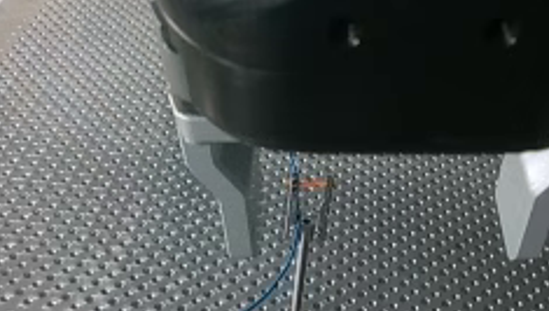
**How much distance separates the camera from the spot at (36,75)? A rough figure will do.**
Approximately 90 cm.

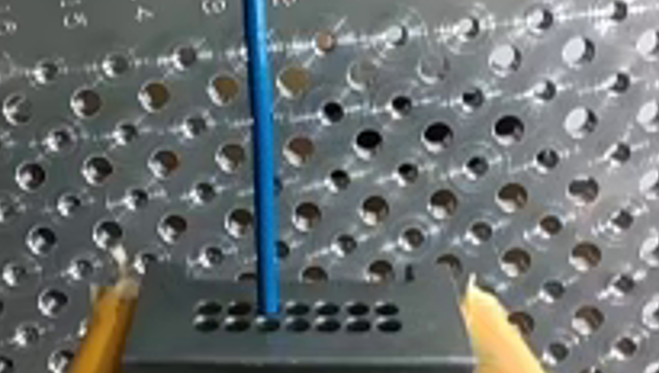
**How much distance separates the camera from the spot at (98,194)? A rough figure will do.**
Approximately 28 cm.

